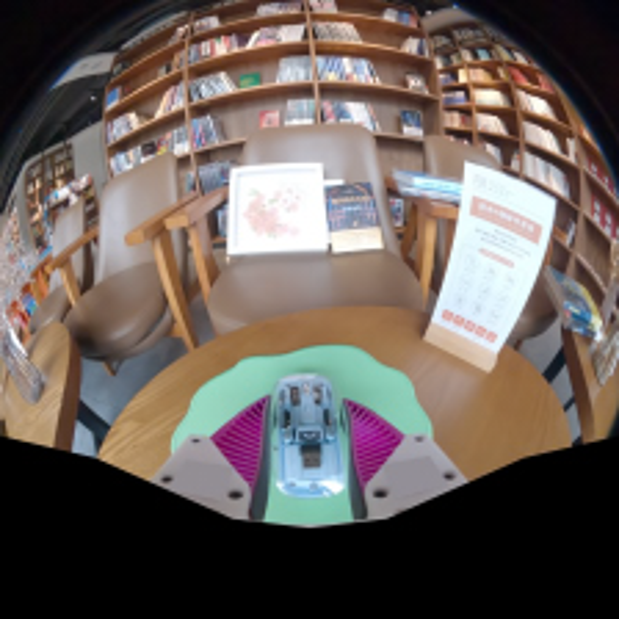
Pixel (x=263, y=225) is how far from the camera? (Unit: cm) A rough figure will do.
70 centimeters
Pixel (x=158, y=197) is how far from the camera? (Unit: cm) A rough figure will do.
69 centimeters
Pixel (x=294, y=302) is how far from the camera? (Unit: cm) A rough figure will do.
52 centimeters
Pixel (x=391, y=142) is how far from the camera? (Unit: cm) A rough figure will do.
150 centimeters
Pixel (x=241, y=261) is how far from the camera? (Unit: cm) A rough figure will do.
68 centimeters
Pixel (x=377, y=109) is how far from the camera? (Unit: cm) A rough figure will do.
129 centimeters
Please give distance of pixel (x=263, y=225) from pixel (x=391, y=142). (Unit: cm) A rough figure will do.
155 centimeters
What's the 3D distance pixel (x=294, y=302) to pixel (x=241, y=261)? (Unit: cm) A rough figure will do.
26 centimeters
